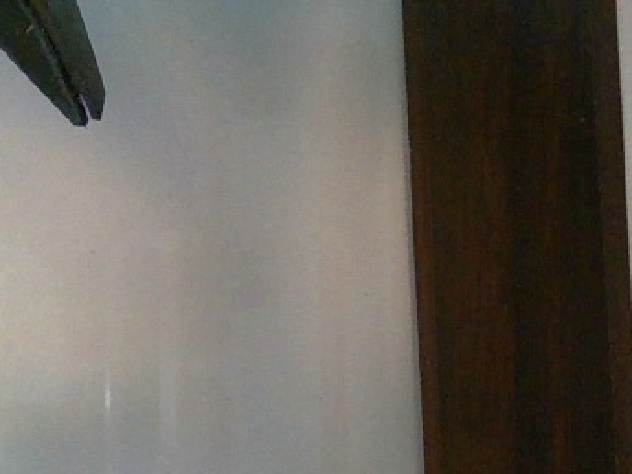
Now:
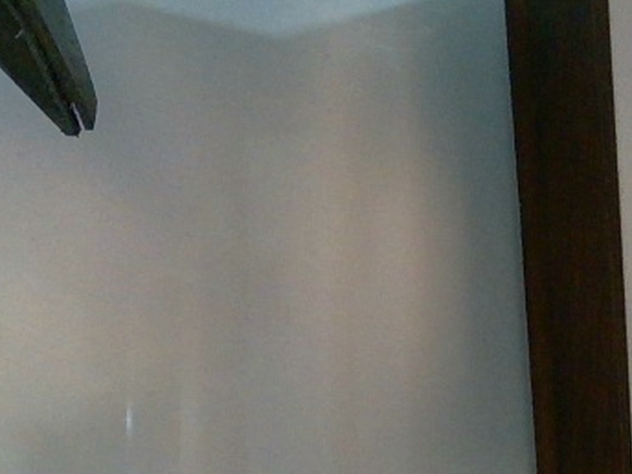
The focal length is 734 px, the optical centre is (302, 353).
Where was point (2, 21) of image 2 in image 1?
on the gripper
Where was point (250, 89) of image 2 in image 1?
out of view
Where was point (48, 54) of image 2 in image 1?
on the gripper
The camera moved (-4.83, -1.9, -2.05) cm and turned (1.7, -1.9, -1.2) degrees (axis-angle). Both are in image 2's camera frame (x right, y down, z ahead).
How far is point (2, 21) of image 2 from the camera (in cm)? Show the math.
Same point in image 1: it moves with the camera, so can't triangulate
Depth by eye ≈ 9.1 cm
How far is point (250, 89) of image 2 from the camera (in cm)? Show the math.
Same point in image 1: out of view, so can't triangulate
Depth by eye ≈ 24.4 cm
